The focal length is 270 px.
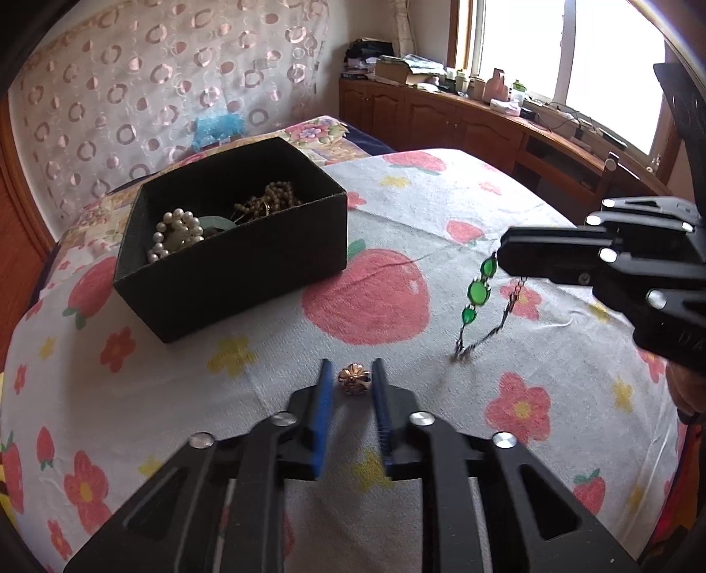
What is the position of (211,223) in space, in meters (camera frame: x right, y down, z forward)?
(-0.094, -0.051, 0.159)

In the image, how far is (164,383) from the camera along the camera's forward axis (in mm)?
120

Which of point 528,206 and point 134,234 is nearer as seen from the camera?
point 134,234

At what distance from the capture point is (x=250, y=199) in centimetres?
19.5

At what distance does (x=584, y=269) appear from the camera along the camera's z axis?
74 mm

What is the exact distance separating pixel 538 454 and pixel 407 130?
1738 millimetres

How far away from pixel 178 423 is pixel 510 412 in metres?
0.172

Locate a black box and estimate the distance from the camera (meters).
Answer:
(283, 259), 0.140 meters

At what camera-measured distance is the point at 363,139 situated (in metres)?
1.053

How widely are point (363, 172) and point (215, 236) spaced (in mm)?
205

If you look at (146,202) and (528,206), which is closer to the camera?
(146,202)

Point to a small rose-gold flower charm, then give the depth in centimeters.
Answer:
(354,380), 12.3 centimeters

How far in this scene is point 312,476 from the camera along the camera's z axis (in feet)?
0.209

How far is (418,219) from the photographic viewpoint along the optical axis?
8.43 inches

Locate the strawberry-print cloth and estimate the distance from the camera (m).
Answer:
[362,309], 0.156 m

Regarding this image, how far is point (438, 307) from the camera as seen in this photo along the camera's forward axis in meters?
0.158

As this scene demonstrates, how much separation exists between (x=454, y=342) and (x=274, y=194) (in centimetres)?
15.8

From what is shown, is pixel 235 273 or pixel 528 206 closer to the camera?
pixel 235 273

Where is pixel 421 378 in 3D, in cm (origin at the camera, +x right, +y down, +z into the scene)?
(3.4, 3.9, 13.0)

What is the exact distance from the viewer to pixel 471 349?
0.459ft
